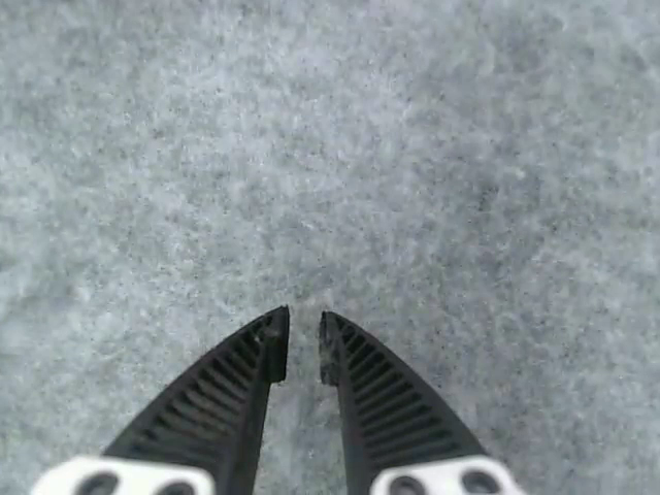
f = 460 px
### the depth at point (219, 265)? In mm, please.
roughly 144 mm

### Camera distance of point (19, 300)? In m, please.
roughly 0.144 m

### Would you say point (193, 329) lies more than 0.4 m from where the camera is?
nope

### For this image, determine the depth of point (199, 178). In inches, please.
roughly 5.8 in

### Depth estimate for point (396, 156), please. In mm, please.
roughly 147 mm

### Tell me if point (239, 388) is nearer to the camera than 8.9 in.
yep

